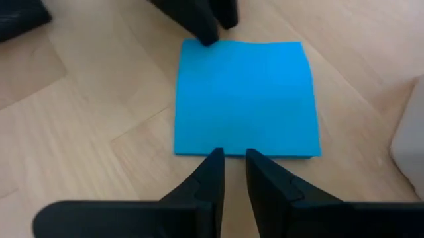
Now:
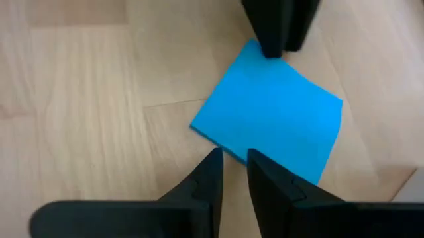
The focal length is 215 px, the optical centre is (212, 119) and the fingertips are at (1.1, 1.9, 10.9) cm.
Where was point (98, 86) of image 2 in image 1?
[62, 140]
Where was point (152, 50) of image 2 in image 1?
[98, 87]
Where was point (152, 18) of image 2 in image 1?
[88, 58]
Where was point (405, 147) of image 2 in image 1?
[394, 64]
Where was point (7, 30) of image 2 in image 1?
out of view
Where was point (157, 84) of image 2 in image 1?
[114, 115]
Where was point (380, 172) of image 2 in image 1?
[376, 101]
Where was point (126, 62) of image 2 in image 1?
[79, 107]
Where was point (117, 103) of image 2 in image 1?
[84, 148]
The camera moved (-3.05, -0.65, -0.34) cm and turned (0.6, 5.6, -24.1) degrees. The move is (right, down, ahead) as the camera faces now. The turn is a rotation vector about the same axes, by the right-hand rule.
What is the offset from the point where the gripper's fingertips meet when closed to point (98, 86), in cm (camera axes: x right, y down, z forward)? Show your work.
Match in image 1: (62, 140)
Lens distortion: small
Corrected for the turn = (62, 140) rotated by (-0.6, -5.6, 24.1) degrees = (33, 71)
Disparity in x = 33 - 98 = -65 px
Pixels from centre = 33 - 212 = -179 px
Depth = (focal length * move right - pixels from centre * move ahead) / disparity = (215 * (-3.05) - (-179) * (-0.34)) / (-65) = (-655.75 - 60.86) / (-65) = -716.61 / (-65) = 11.0 cm
Right of the camera = (x - centre x) * depth / focal length = (98 - 212) * 11.0 / 215 = -5.8 cm
Down from the camera = (y - centre y) * depth / focal length = (86 - 119) * 11.0 / 215 = -1.7 cm
From the fingertips = (right, down, depth) - fingertips = (-5.8, -1.7, 11.0) - (1.1, 1.9, 10.9) = (-6.9, -3.6, 0.1) cm
Would closing now pinch that exact spot? no
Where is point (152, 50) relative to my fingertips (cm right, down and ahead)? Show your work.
Match in image 1: (98, 87)
Lens distortion: small
Corrected for the turn = (98, 87) rotated by (-0.6, -5.6, 24.1) degrees = (95, 37)
Disparity in x = 95 - 152 = -57 px
Pixels from centre = 95 - 212 = -117 px
Depth = (focal length * move right - pixels from centre * move ahead) / disparity = (215 * (-3.05) - (-117) * (-0.34)) / (-57) = (-655.75 - 39.78) / (-57) = -695.53 / (-57) = 12.2 cm
Right of the camera = (x - centre x) * depth / focal length = (152 - 212) * 12.2 / 215 = -3.4 cm
Down from the camera = (y - centre y) * depth / focal length = (50 - 119) * 12.2 / 215 = -3.9 cm
From the fingertips = (right, down, depth) - fingertips = (-3.4, -3.9, 12.2) - (1.1, 1.9, 10.9) = (-4.5, -5.8, 1.3) cm
Would closing now pinch that exact spot? no
